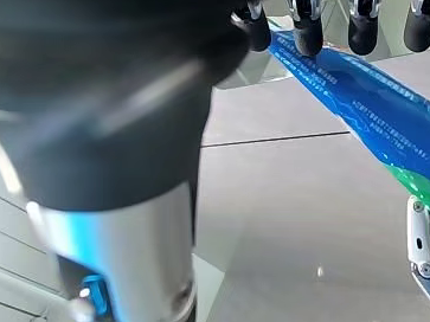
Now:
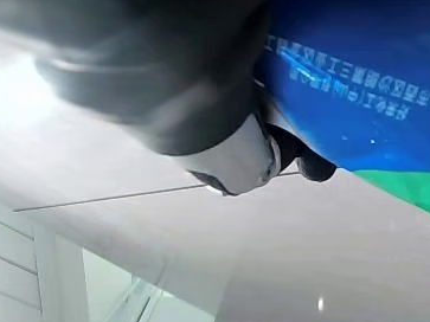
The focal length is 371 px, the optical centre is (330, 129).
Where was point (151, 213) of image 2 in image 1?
hidden
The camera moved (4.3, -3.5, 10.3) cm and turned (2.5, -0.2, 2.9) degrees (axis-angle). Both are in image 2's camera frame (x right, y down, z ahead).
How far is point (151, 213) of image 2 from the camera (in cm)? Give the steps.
In image 1: hidden, so can't triangulate
Depth: about 111.0 cm
